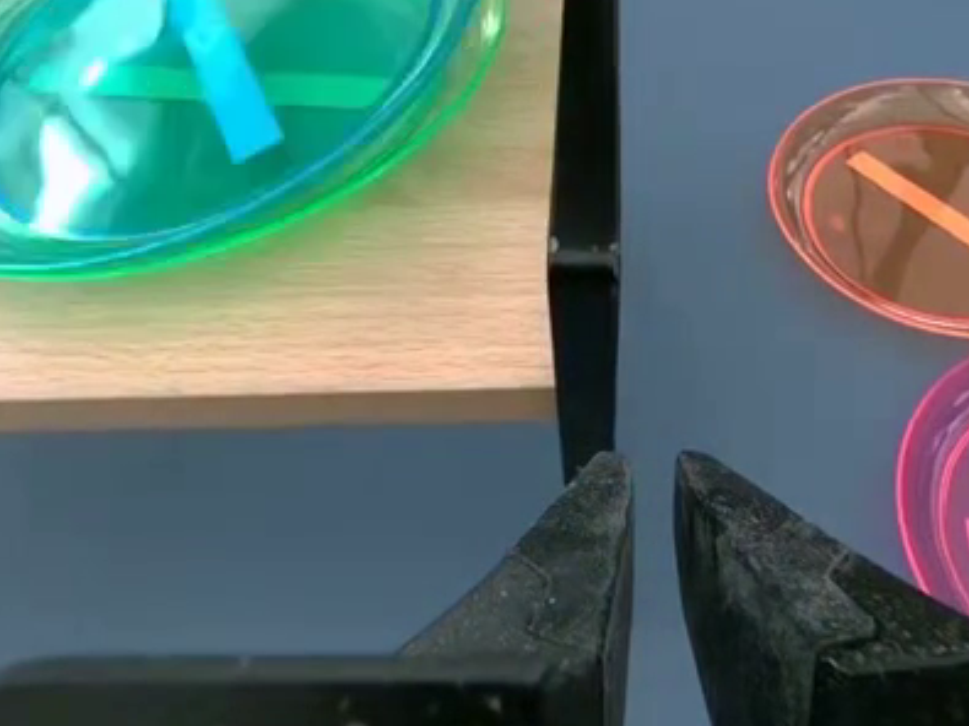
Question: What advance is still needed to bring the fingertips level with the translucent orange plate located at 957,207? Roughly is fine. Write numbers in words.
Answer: Two hundred fifty-five millimetres.

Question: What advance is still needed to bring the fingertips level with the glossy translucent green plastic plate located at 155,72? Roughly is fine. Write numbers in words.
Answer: One hundred five millimetres.

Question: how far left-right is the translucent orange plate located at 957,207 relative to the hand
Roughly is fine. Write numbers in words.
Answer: Right: one hundred fifty-three millimetres.

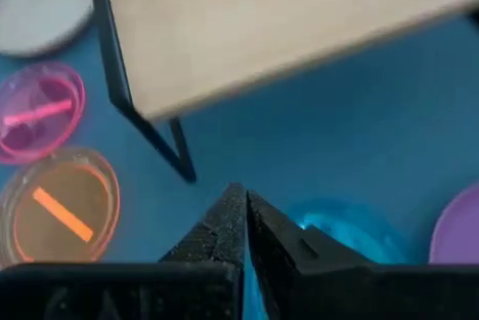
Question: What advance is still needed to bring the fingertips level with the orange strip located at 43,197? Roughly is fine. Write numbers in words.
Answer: Two hundred forty-seven millimetres.

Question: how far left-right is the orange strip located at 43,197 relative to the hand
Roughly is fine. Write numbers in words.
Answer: Left: two hundred six millimetres.

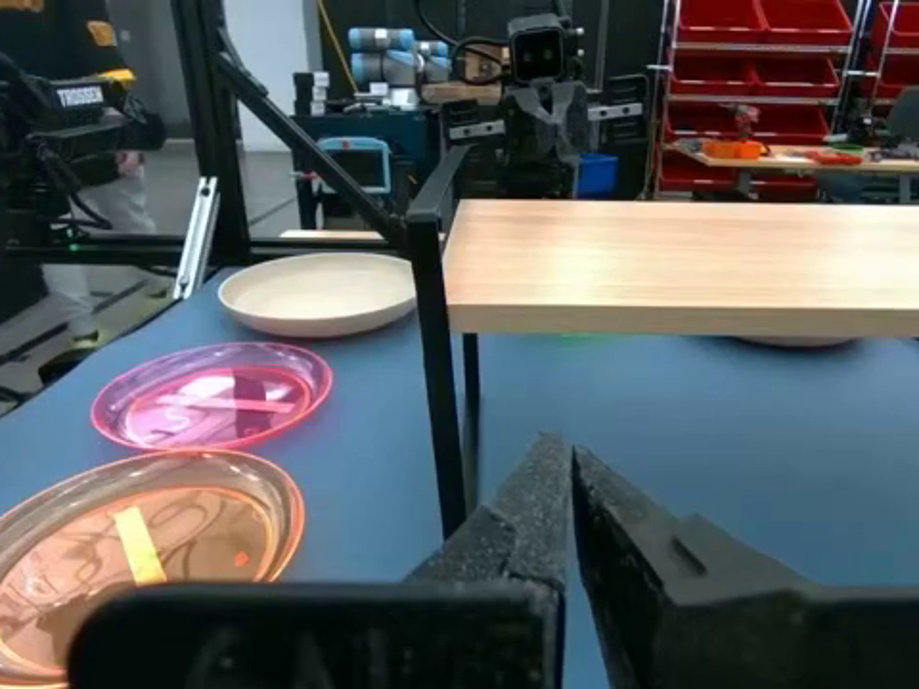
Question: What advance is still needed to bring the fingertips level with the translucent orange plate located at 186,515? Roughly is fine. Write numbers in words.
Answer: One hundred eighty-two millimetres.

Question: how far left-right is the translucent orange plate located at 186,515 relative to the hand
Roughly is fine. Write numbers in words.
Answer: Left: one hundred seventy-eight millimetres.

